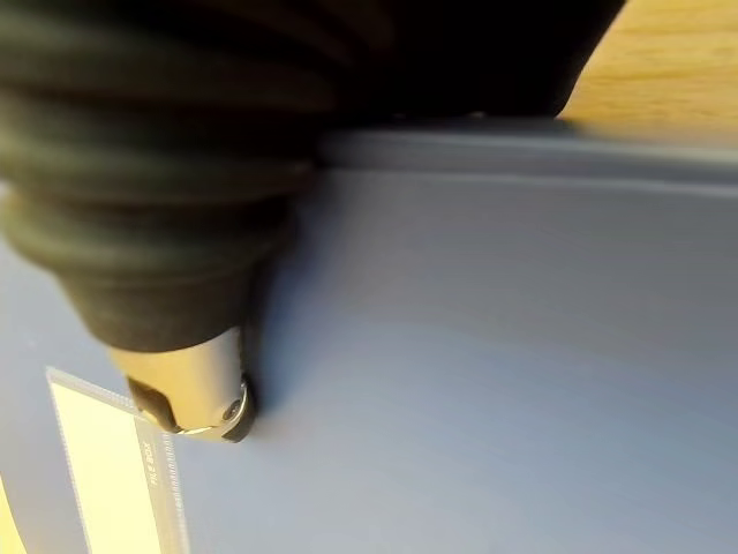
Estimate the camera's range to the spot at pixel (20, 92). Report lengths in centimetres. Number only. 5.4
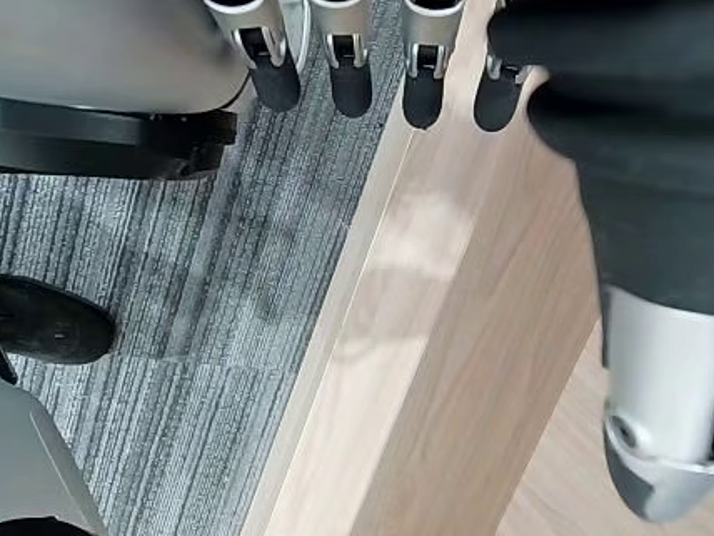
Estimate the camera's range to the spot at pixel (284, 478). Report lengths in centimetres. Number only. 57.3
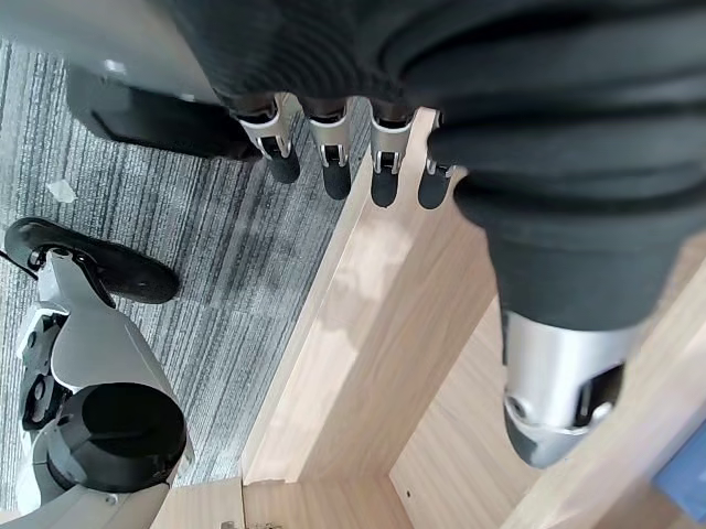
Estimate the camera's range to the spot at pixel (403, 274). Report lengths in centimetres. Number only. 52.1
